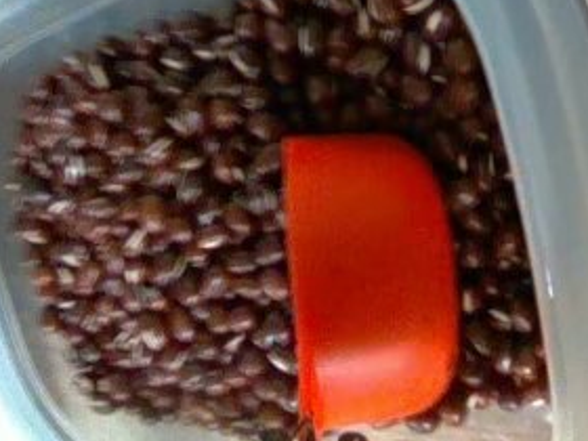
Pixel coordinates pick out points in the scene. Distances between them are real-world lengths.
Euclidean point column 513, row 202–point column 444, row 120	1.9 centimetres
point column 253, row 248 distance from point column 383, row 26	5.1 centimetres
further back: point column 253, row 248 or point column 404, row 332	point column 253, row 248
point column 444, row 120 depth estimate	11.8 centimetres
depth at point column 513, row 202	11.5 centimetres
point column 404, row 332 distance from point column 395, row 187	2.4 centimetres
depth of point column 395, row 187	11.5 centimetres
